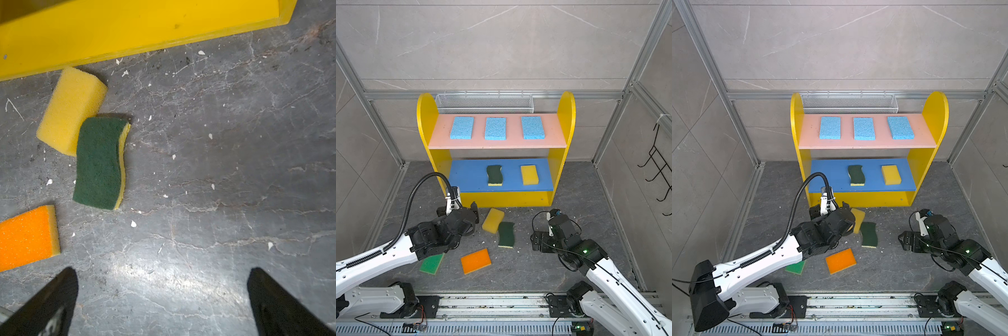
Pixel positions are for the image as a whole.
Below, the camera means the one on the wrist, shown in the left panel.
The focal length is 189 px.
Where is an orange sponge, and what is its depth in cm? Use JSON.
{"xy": [23, 236], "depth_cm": 27.7}
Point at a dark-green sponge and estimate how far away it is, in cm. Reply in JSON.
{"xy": [99, 163], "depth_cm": 24.4}
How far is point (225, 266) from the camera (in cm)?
20.5
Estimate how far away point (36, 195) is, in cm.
30.6
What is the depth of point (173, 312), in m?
0.217
